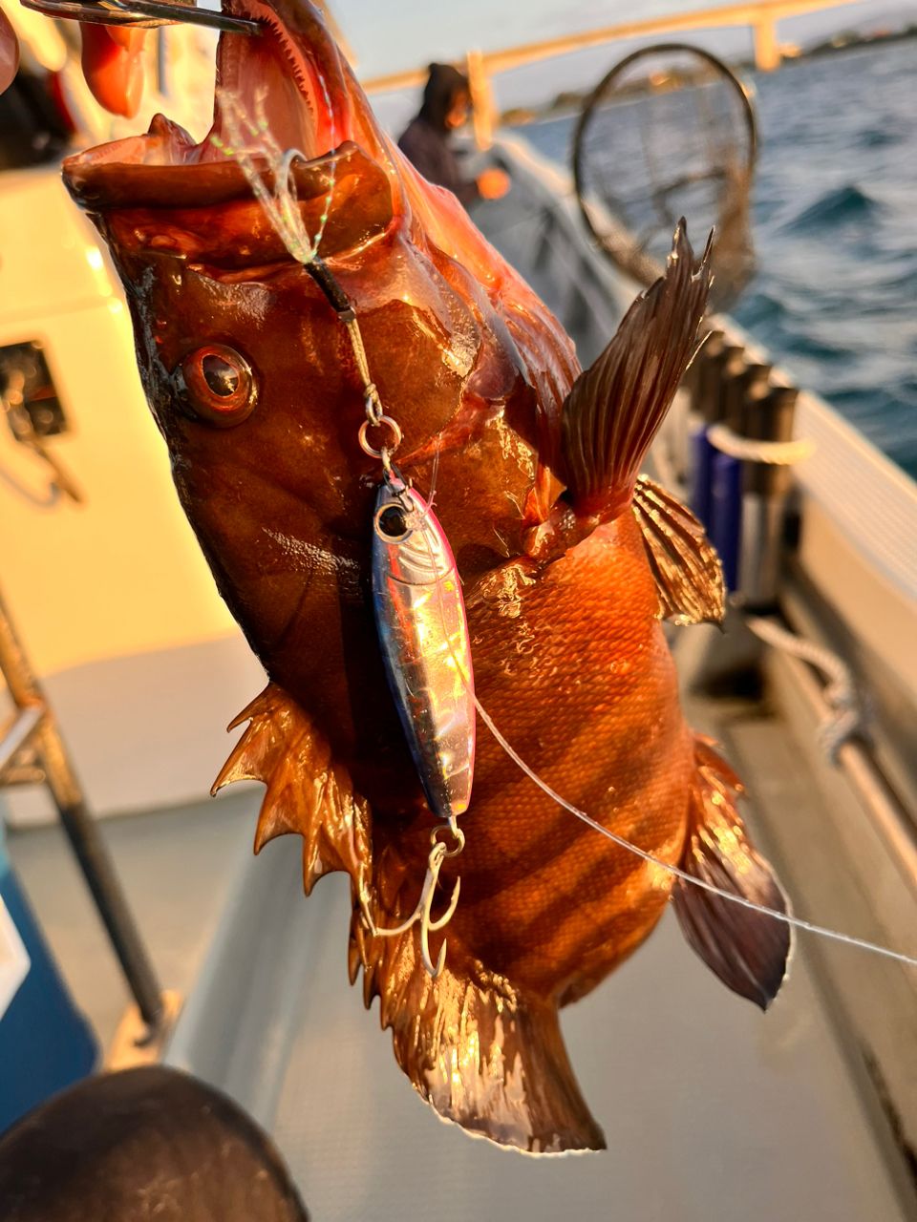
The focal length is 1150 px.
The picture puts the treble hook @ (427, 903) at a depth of 0.203 m.
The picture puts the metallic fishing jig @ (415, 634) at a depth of 0.177 m.
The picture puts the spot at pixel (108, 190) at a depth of 0.161 m.
